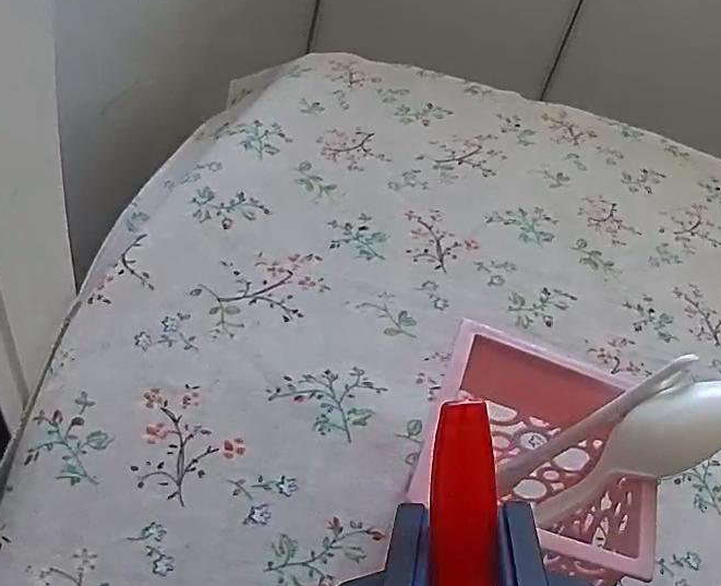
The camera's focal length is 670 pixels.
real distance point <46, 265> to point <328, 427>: 150 mm.
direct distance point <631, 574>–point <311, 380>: 190 mm.
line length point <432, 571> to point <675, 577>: 243 mm.
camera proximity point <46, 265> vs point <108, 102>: Point <46, 265>.
